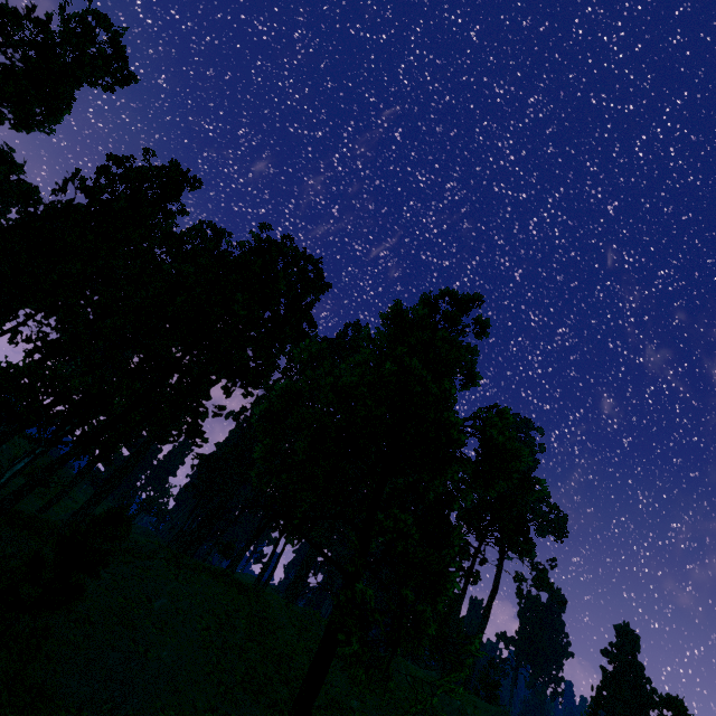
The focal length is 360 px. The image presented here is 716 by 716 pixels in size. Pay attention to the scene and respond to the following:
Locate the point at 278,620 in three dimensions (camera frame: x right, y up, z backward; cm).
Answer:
(-622, -2040, -2784)

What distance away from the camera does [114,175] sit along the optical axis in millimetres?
30344

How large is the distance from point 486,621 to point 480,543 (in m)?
28.6

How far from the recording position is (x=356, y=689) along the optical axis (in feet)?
24.7

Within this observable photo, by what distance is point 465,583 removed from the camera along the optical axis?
4272cm

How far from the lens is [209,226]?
46375mm

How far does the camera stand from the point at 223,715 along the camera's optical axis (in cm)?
1789

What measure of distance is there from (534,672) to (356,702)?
269 ft

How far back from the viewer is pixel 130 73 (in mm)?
34000

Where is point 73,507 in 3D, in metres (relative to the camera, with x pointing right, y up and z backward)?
(-45.93, -24.09, -57.75)

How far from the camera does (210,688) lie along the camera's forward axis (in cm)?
1888

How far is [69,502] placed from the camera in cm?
6006

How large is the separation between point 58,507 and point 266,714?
51.9 metres

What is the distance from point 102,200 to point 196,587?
28957mm

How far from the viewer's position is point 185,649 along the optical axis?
63.9 ft

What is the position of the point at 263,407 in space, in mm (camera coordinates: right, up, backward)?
(-3053, -1608, -11562)
